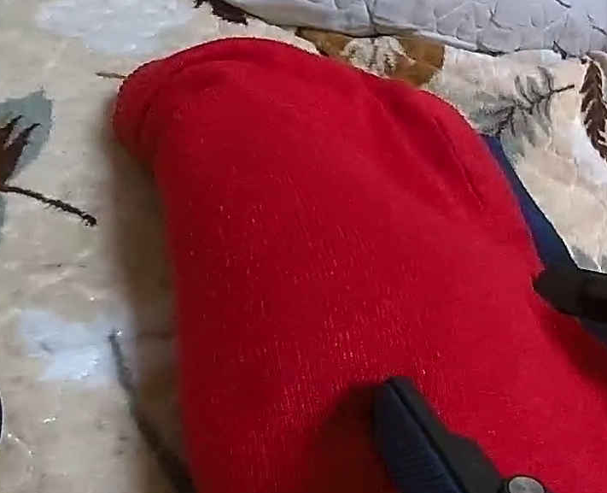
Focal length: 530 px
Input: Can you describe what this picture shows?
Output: A red knitted item lies on a cream blanket with a leaf pattern, with something dark blue partly showing beside it and two dark gripper fingers reaching in from the lower right.
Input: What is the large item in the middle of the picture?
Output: It is a piece of knitted fabric that looks like a garment or a hat.
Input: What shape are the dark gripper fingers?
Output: They are long and narrow with blunt ends.
Input: What is the depth value of the red knit garment at (365, 302)? No need to be exact.
Output: It's 14 centimeters away.
